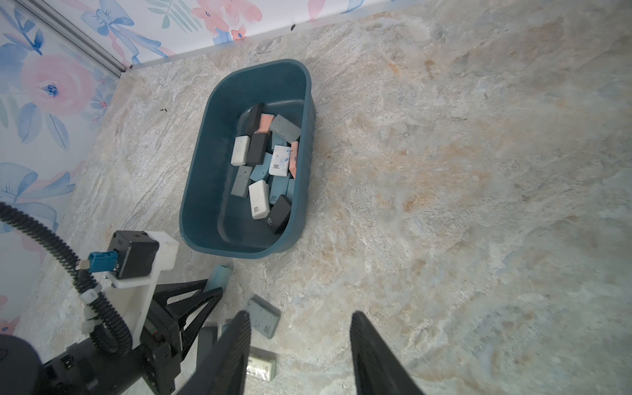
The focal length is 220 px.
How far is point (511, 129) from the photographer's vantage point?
238 mm

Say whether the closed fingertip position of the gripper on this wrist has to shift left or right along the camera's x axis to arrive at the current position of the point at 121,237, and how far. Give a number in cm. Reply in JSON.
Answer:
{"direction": "left", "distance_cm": 15.3}

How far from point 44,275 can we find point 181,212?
460mm

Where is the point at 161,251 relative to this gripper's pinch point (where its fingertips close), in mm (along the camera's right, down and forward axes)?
(-127, -5, 106)

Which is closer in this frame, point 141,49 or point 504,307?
point 504,307

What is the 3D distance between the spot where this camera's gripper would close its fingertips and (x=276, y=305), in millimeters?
198

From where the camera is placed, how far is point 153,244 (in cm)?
19.4

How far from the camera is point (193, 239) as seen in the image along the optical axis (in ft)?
0.896

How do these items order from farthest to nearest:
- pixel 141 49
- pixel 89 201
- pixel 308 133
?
pixel 141 49, pixel 89 201, pixel 308 133

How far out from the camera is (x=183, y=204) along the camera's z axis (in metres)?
0.287

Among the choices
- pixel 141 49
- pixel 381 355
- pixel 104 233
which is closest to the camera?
pixel 381 355

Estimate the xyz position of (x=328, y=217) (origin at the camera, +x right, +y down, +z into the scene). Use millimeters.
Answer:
(34, 24, 283)

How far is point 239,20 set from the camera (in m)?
0.448

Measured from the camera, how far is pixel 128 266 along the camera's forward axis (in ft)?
0.602

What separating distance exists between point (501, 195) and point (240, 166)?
322mm

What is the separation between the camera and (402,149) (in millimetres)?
274

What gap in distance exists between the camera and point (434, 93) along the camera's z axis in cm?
27.9

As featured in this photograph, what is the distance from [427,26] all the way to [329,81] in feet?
0.488

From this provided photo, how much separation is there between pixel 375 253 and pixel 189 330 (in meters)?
0.230

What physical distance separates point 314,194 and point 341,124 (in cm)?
10.2

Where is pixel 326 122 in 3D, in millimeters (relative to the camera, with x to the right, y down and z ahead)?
(36, -101, 323)

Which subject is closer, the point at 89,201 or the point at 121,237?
the point at 121,237

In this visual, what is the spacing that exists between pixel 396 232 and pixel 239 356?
0.706 ft

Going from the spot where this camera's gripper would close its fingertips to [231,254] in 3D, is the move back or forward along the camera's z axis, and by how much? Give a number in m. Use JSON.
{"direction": "forward", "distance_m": 0.145}

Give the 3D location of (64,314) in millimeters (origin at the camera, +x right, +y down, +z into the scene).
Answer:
(-444, 205, 414)

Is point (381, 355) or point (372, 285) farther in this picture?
point (372, 285)

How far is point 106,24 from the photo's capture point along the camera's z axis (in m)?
0.520
